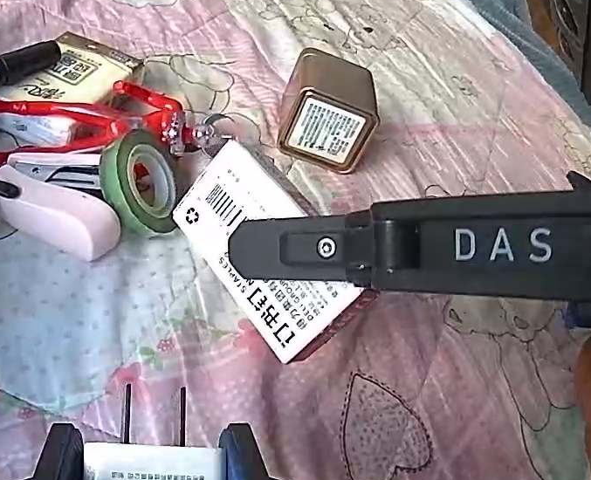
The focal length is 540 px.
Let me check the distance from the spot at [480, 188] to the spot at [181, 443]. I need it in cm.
28.2 centimeters.
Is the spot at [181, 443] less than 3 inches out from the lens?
Nope.
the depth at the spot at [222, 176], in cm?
18.0 centimeters.
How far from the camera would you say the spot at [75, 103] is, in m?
0.228 meters.
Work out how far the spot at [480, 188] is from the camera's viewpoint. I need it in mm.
371 millimeters.
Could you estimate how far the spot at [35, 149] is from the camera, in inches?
8.8 inches.
